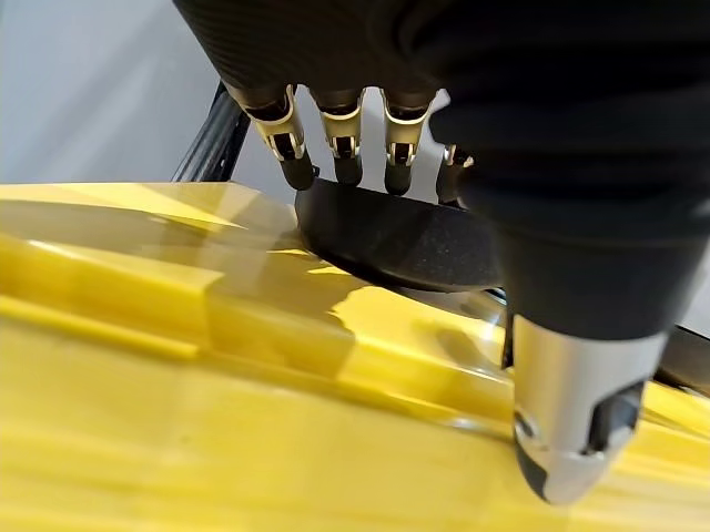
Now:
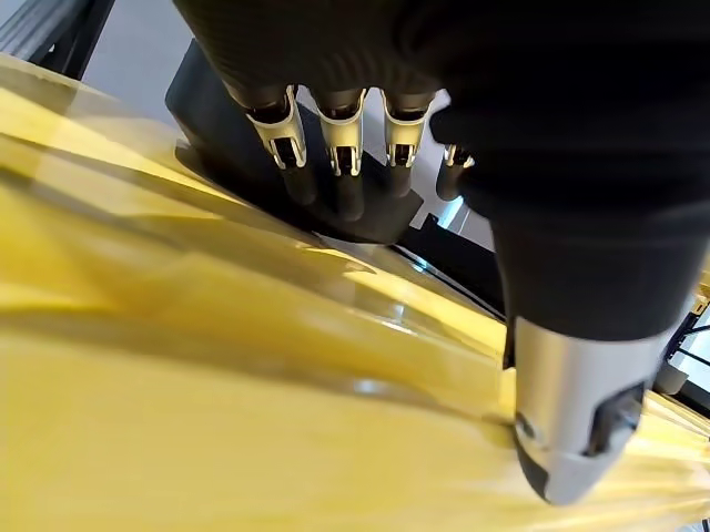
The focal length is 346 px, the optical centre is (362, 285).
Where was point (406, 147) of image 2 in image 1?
on the gripper
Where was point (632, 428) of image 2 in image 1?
on the gripper
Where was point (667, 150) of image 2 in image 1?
on the gripper
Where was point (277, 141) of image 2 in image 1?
on the gripper
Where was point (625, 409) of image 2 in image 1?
on the gripper
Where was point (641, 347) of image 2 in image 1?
on the gripper
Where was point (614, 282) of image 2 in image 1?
on the gripper
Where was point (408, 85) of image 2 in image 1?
on the gripper
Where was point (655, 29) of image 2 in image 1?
on the gripper
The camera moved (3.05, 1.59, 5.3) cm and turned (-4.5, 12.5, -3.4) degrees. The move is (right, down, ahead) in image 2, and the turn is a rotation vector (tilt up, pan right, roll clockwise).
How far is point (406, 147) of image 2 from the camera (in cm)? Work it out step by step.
Match in image 1: it moves with the camera, so can't triangulate
Estimated depth: about 16.4 cm
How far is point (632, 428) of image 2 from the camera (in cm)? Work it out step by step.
Match in image 1: it moves with the camera, so can't triangulate
Estimated depth: about 7.3 cm
